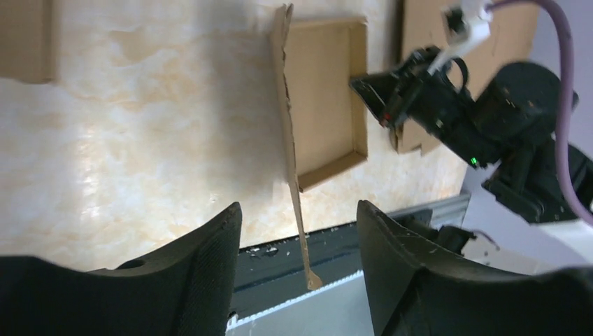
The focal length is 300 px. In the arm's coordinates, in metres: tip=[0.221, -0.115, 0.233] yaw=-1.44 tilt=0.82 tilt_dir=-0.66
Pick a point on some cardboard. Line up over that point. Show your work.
Cardboard: at (25, 14)
Going straight down, the gripper lands at: (173, 132)
Gap right in the picture: about -0.095 m
Gap up in the picture: about 0.102 m
Picture right, in the arm's axes = (cos(yaw), sin(yaw)) = (cos(-1.44), sin(-1.44)) = (0.130, -0.991)
Picture up, in the arm's axes = (-sin(yaw), cos(yaw)) = (0.991, 0.130)
Move = gap right * picture right + gap up * picture up = -0.095 * (0.130, -0.991) + 0.102 * (0.991, 0.130) = (0.089, 0.107) m
Target = tip + move = (0.221, -0.115) + (0.089, 0.107) = (0.310, -0.008) m
Distance to move = sqrt(0.089^2 + 0.107^2) = 0.139 m
Lined up before moving (within 0.02 m)? 0.139 >= 0.02, so no
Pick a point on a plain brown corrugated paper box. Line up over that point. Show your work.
Plain brown corrugated paper box: at (317, 47)
Going straight down, the gripper lands at: (173, 132)
Gap right in the picture: about 0.191 m
Gap up in the picture: about 0.089 m
Picture right, in the arm's axes = (cos(yaw), sin(yaw)) = (cos(-1.44), sin(-1.44)) = (0.130, -0.991)
Picture up, in the arm's axes = (-sin(yaw), cos(yaw)) = (0.991, 0.130)
Move = gap right * picture right + gap up * picture up = 0.191 * (0.130, -0.991) + 0.089 * (0.991, 0.130) = (0.113, -0.178) m
Target = tip + move = (0.221, -0.115) + (0.113, -0.178) = (0.334, -0.293) m
Distance to move = sqrt(0.113^2 + (-0.178)^2) = 0.211 m
Lined up before moving (within 0.02 m)? 0.211 >= 0.02, so no
